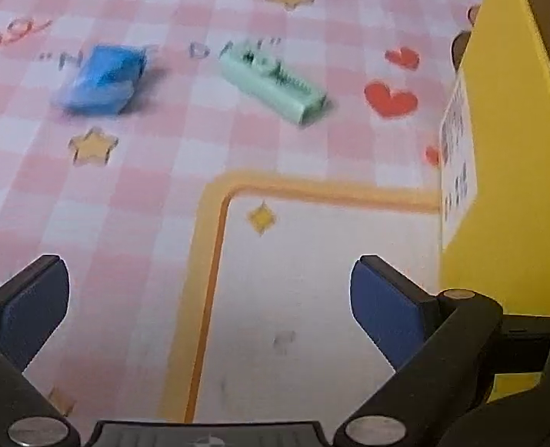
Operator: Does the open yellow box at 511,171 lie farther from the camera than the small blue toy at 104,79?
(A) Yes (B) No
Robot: (B) No
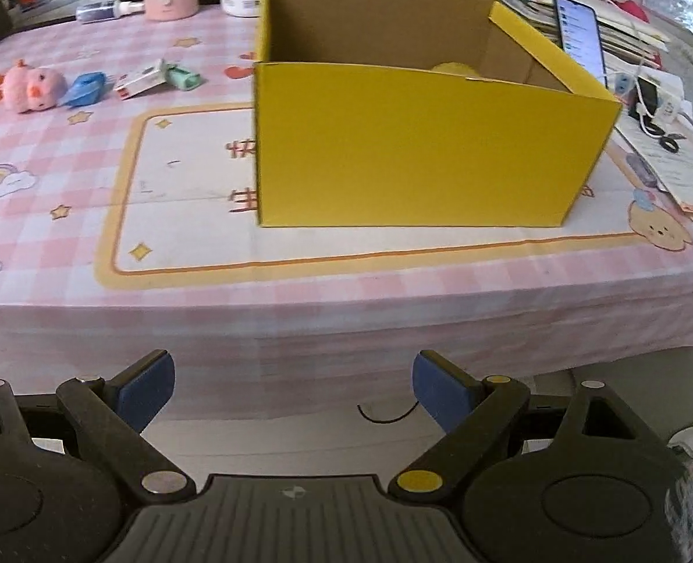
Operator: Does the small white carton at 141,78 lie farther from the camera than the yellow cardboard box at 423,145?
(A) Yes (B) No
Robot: (A) Yes
